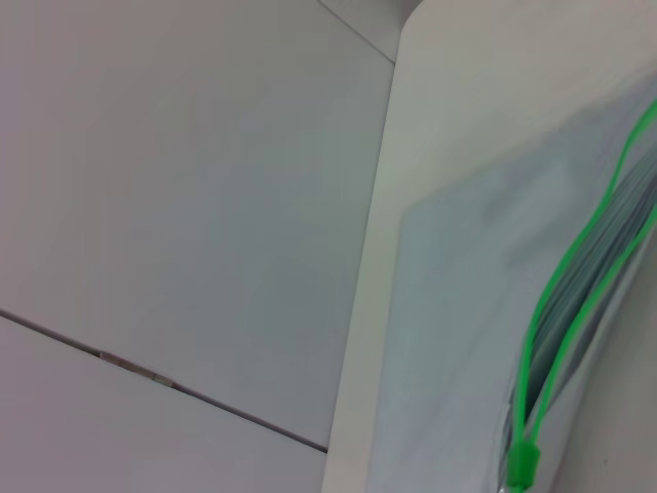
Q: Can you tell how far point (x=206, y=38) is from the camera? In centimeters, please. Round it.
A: 49 centimeters
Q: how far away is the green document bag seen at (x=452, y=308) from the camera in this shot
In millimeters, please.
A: 380 millimeters
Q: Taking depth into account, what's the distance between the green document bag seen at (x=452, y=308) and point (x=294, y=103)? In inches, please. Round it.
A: 10 inches
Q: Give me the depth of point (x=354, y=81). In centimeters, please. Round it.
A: 60 centimeters
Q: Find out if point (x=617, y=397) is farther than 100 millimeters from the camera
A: Yes
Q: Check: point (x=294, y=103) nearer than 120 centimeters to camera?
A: Yes
